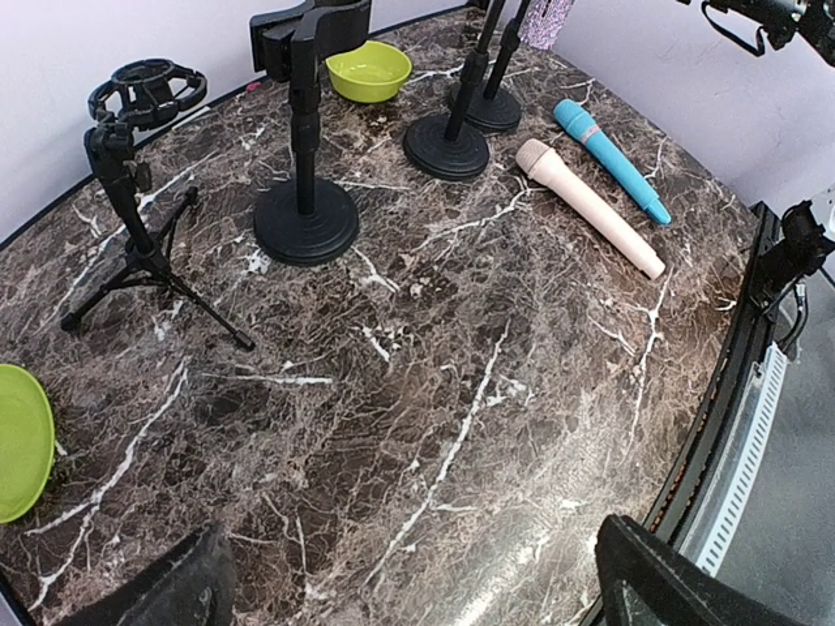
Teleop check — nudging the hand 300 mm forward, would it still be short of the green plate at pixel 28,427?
no
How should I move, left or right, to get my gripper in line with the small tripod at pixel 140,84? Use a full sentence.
To line up with the small tripod at pixel 140,84, the gripper must shift left.
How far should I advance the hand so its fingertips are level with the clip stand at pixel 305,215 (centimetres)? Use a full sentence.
The approach-axis offset between the TCP and the clip stand at pixel 305,215 is 37 cm.
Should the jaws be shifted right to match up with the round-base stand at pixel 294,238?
no
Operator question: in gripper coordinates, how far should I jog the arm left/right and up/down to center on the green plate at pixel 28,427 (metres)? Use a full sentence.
The sideways and vertical offset from the gripper's axis to the green plate at pixel 28,427 is 0.35 m to the left and 0.13 m down.
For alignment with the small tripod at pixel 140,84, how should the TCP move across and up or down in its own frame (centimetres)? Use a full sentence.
The alignment correction needed for the small tripod at pixel 140,84 in the gripper's own frame is 20 cm to the left and 14 cm up.
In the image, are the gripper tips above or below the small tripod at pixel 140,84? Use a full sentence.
In the image, the gripper tips are below the small tripod at pixel 140,84.
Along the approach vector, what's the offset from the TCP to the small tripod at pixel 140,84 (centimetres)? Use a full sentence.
The forward offset of the small tripod at pixel 140,84 from the gripper's fingertips along the tool axis is 24 cm.
